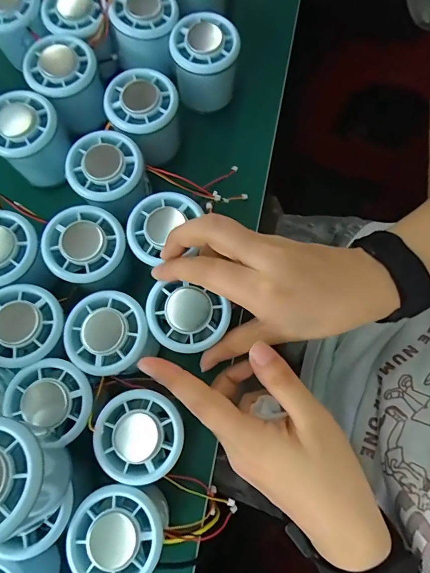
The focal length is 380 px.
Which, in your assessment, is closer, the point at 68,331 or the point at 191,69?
the point at 68,331

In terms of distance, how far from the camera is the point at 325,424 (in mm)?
232

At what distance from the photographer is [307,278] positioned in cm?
22.8

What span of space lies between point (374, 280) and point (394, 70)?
0.74 m

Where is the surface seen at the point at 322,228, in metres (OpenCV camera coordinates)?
(0.136, -0.073, 0.483)

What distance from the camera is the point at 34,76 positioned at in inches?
12.08

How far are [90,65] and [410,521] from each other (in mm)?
403

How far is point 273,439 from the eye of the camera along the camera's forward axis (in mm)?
228

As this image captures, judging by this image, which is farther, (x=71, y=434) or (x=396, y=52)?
(x=396, y=52)

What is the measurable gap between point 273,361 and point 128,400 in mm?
98

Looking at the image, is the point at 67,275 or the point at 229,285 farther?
the point at 67,275

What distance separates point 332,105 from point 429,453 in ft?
2.79

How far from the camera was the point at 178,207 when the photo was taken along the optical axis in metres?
0.28

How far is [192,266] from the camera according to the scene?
0.24 metres

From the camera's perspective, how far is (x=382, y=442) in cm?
29.5

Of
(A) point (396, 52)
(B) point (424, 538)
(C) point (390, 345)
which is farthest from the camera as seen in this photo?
(A) point (396, 52)

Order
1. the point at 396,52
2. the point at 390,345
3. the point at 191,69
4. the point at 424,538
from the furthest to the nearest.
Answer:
the point at 396,52 → the point at 390,345 → the point at 191,69 → the point at 424,538

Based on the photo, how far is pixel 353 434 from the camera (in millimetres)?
350

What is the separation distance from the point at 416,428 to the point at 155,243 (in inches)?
9.31

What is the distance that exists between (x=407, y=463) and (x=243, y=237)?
7.81 inches

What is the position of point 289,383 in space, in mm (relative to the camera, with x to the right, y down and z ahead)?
(46, 60, 238)

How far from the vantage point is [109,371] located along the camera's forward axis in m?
0.25

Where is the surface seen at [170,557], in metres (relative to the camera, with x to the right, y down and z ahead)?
(-0.032, 0.192, 0.271)
